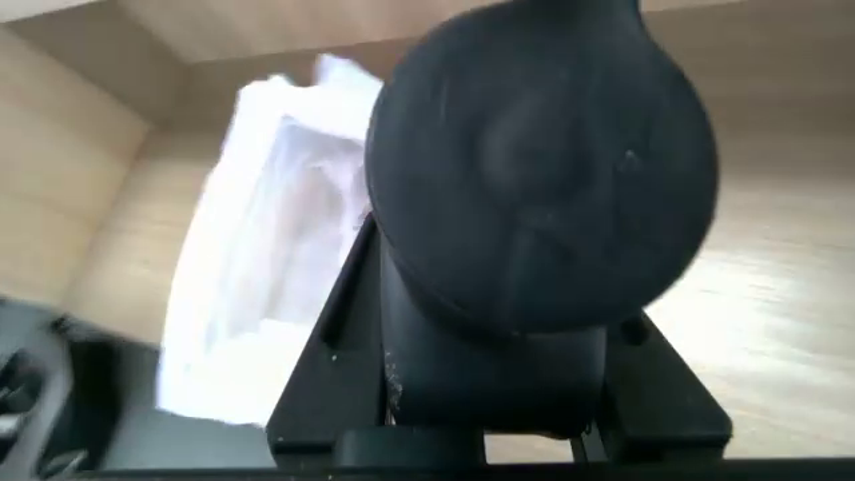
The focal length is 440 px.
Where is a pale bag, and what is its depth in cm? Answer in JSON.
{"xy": [254, 267], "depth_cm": 49.0}
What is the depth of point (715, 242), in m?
0.358
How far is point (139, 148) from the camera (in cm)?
72.0
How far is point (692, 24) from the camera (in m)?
0.446
